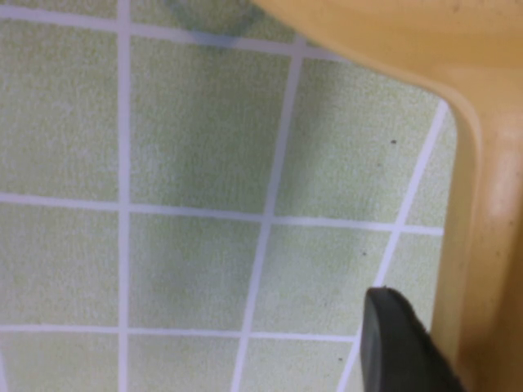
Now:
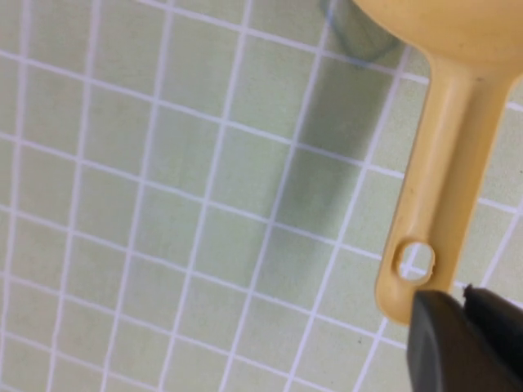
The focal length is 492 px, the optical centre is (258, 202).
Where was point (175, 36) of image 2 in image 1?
out of view
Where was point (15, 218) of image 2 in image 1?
out of view
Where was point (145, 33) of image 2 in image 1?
out of view
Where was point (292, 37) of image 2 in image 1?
out of view
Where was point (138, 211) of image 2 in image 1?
out of view
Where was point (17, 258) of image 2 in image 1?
out of view
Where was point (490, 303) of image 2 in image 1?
on the gripper
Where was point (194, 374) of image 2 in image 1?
out of view
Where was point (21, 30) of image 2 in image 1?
out of view
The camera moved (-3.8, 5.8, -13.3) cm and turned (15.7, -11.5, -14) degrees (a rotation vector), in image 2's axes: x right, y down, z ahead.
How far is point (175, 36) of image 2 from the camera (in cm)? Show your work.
In image 1: out of view, so can't triangulate
Estimated depth ≈ 29.7 cm
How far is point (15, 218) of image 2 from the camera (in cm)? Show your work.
In image 1: out of view, so can't triangulate
Estimated depth ≈ 36.5 cm
